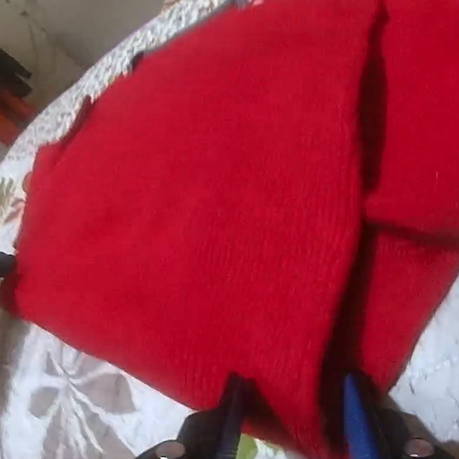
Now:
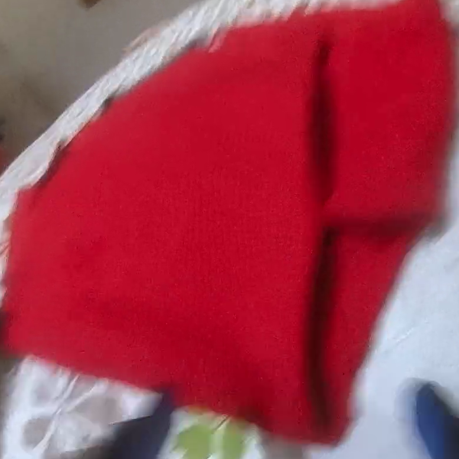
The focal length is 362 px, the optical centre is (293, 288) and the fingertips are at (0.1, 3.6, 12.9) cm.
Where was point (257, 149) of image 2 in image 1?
[295, 125]
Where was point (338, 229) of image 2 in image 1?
[378, 230]
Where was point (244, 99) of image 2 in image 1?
[284, 68]
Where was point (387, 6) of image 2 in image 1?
out of view
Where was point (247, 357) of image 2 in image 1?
[260, 359]
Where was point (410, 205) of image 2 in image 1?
out of view
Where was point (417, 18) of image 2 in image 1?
out of view
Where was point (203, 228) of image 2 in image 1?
[228, 208]
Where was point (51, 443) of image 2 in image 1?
[57, 416]
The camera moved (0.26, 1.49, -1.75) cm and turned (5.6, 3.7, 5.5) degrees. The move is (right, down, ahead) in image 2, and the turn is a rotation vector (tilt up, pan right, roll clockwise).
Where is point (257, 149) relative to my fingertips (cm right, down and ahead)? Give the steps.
Same point in image 1: (295, 125)
Lens distortion: significant, but it mostly cancels in the depth
With the camera's turn undone = (295, 125) rotated by (-5.6, -3.7, -5.5) degrees = (259, 167)
Shift in y = 167 - 149 = 18 px
Pixels from centre = 167 - 288 = -121 px
Depth = (focal length · move down - pixels from centre · move ahead) / shift = (362 · 1.49 - (-121) · (-1.75)) / 18 = (539.38 - 211.75) / 18 = 327.63 / 18 = 18.2 cm
Right of the camera ≈ -1.9 cm
Down from the camera ≈ -7.4 cm
Offset = (right, down, depth) - fingertips = (-1.9, -7.4, 18.2) - (0.1, 3.6, 12.9) = (-2.0, -11.0, 5.3) cm
Would the fingertips close on that exact spot? no
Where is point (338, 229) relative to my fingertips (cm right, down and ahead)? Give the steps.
Same point in image 1: (378, 230)
Lens distortion: small
With the camera's turn undone = (378, 230) rotated by (-5.6, -3.7, -5.5) degrees = (349, 260)
Shift in y = 260 - 229 = 31 px
Pixels from centre = 260 - 288 = -28 px
Depth = (focal length · move down - pixels from centre · move ahead) / shift = (362 · 1.49 - (-28) · (-1.75)) / 31 = (539.38 - 49) / 31 = 490.38 / 31 = 15.8 cm
Right of the camera = (x - centre x) · depth / focal length = (338 - 293) · 15.8 / 362 = 2.0 cm
Down from the camera = (y - centre y) · depth / focal length = (229 - 288) · 15.8 / 362 = -2.6 cm
Offset = (right, down, depth) - fingertips = (2.0, -2.6, 15.8) - (0.1, 3.6, 12.9) = (1.9, -6.2, 2.9) cm
Would the fingertips close on that exact spot? no
